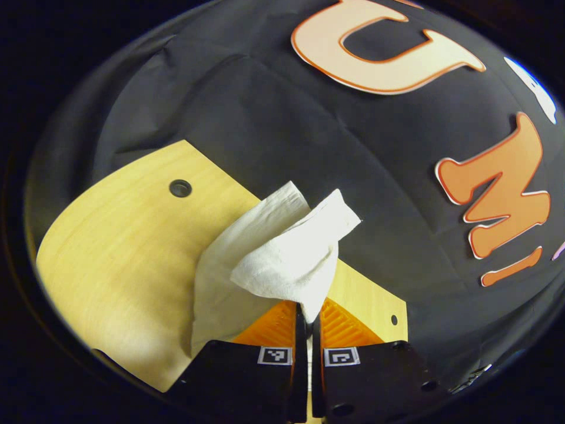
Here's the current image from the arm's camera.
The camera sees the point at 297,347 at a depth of 6.6 centimetres.
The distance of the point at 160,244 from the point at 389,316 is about 86.2 centimetres.
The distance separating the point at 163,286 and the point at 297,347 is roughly 34.1 centimetres.
